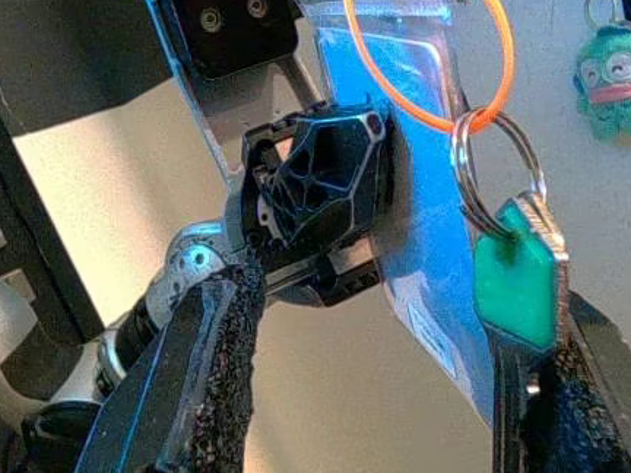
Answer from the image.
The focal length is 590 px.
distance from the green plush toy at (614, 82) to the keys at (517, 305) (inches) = 18.5
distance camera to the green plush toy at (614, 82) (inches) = 18.7
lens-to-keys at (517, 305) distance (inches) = 3.1
